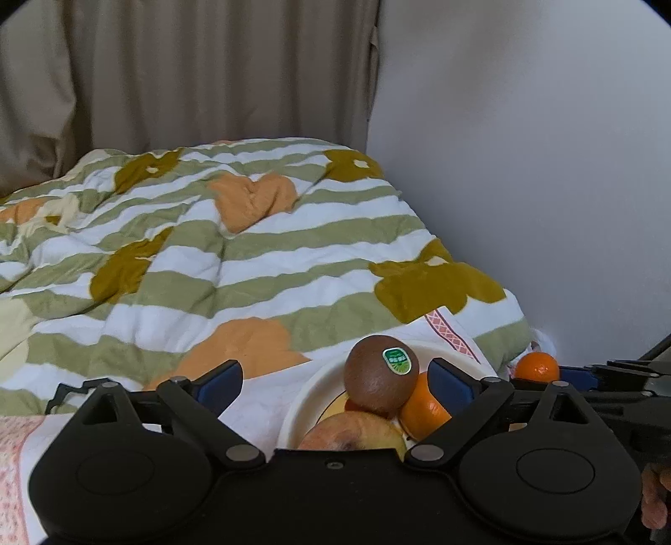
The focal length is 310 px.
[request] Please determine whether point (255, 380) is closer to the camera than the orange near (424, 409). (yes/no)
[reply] no
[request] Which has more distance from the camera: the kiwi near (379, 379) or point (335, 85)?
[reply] point (335, 85)
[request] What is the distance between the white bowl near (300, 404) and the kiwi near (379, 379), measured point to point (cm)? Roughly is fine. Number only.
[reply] 6
